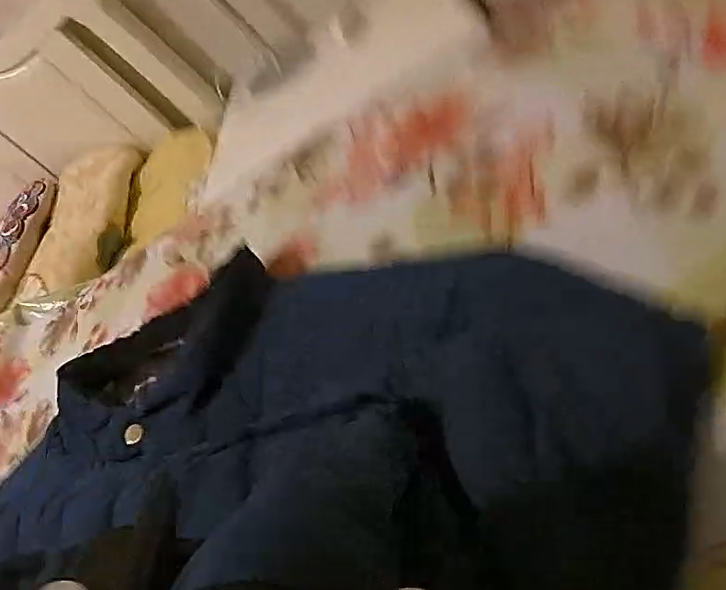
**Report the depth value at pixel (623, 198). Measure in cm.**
24.7 centimetres

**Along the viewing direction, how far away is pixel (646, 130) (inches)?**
10.3 inches

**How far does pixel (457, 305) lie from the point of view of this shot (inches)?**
9.4 inches

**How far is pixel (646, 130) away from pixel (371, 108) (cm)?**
22.4 centimetres

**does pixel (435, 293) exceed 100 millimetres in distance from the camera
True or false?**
true

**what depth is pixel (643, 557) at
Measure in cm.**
14.1 centimetres

